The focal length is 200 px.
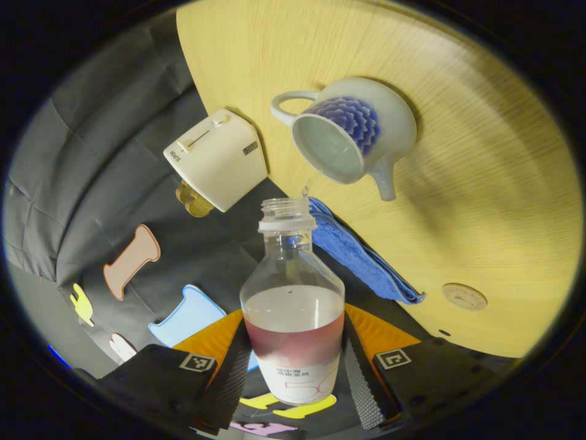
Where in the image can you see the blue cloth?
(362, 256)

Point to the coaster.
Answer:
[464,297]

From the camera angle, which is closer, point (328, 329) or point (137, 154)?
point (328, 329)

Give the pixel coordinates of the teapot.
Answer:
(354, 131)

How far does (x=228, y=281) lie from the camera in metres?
0.46

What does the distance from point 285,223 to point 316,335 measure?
7.1cm

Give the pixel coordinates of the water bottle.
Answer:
[294, 317]

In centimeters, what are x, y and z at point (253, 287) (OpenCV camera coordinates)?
(-2.2, 4.3, 10.2)

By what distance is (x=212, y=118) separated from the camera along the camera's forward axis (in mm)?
299

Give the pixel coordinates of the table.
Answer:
(508, 184)

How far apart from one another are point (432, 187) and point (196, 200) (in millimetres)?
416

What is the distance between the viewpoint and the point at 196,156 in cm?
30.2

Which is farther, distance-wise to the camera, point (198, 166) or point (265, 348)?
point (198, 166)

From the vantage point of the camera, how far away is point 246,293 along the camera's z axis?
4.08 inches

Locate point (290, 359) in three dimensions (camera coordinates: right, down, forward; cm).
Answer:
(-0.1, 9.0, 8.4)

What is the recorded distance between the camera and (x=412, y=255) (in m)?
0.23

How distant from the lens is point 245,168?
1.224 feet

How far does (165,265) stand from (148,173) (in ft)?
1.11

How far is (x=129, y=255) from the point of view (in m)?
0.45

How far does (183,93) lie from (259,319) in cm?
78.0

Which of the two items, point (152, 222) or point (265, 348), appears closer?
point (265, 348)

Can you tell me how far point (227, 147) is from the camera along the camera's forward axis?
32.1cm
